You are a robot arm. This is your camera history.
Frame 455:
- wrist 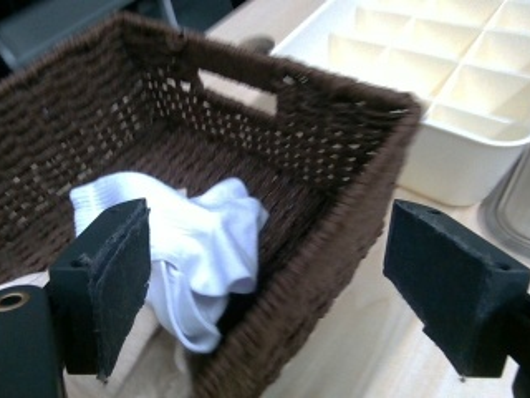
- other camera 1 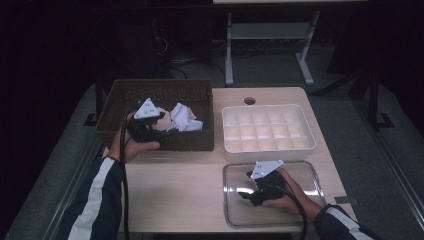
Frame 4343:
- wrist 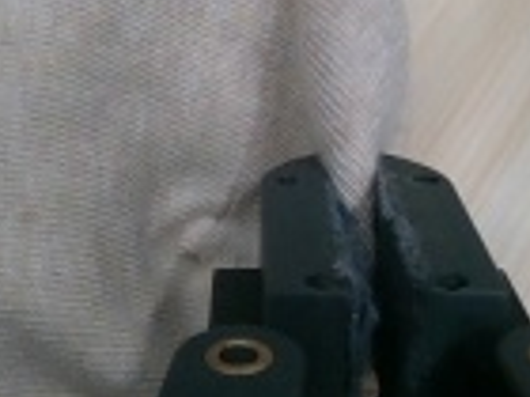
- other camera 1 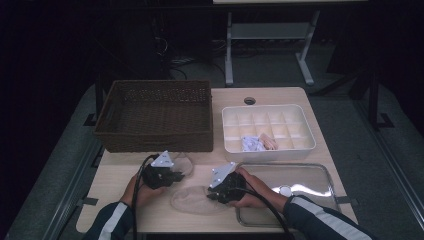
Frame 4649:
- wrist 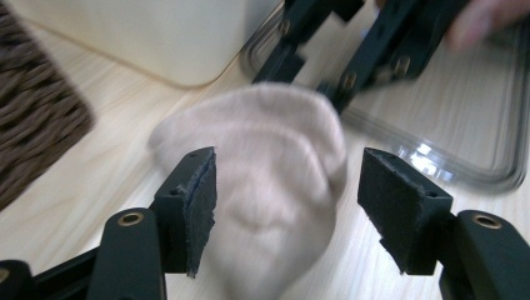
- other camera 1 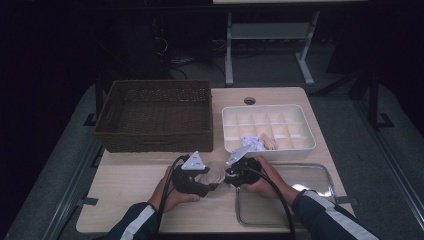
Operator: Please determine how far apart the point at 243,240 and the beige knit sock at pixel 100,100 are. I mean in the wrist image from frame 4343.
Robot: Roughly 0.024m.
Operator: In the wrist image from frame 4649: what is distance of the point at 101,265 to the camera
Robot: Roughly 0.050m.
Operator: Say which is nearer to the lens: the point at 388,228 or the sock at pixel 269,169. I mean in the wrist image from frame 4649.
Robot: The point at 388,228.
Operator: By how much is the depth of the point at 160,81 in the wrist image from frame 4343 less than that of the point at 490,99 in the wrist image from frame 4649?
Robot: 0.102m.
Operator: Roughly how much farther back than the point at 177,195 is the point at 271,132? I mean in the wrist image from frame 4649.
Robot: Roughly 0.045m.
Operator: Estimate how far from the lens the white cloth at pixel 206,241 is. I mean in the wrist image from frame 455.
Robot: Roughly 0.216m.
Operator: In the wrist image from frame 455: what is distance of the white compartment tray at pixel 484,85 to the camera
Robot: Roughly 0.314m.
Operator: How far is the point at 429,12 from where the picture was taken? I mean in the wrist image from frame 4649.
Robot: Roughly 0.105m.
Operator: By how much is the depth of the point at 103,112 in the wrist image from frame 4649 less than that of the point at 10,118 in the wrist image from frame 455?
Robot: 0.092m.
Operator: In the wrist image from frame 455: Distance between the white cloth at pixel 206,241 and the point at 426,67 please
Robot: Roughly 0.259m.
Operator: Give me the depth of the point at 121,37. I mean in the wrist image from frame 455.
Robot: Roughly 0.302m.
